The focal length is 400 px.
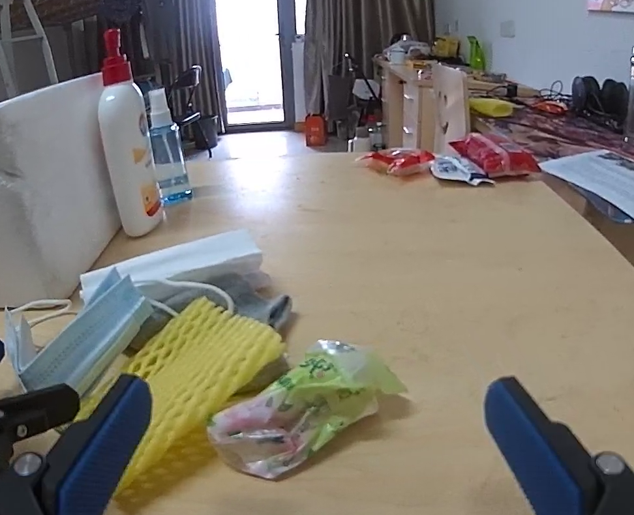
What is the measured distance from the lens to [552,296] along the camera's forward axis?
0.832ft

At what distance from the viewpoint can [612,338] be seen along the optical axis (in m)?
0.209

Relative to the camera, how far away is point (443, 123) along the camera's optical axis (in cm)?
95.3

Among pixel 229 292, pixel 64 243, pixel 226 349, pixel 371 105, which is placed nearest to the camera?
pixel 226 349

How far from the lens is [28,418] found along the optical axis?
117 mm

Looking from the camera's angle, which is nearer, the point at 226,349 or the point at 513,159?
the point at 226,349

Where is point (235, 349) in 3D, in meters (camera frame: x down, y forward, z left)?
(0.042, 0.175, 0.037)

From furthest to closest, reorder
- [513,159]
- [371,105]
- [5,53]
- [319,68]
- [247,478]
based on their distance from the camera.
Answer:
[319,68], [371,105], [5,53], [513,159], [247,478]

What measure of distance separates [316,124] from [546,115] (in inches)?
95.61

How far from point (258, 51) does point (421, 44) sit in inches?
63.65

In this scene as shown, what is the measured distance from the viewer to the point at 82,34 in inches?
118.93

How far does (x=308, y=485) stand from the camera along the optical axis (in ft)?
0.495

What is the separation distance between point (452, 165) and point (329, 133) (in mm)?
3049

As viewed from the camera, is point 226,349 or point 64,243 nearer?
point 226,349

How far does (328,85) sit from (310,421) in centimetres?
332.5

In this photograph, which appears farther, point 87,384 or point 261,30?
point 261,30

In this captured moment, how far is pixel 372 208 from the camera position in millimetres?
384

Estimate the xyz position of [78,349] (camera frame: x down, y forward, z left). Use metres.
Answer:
(0.045, 0.171, 0.119)

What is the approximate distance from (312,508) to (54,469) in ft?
0.369

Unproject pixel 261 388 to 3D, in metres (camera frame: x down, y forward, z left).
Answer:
(0.062, 0.182, 0.026)

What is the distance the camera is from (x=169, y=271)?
227 millimetres

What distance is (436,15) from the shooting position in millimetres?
2857

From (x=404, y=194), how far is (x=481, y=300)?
184 millimetres
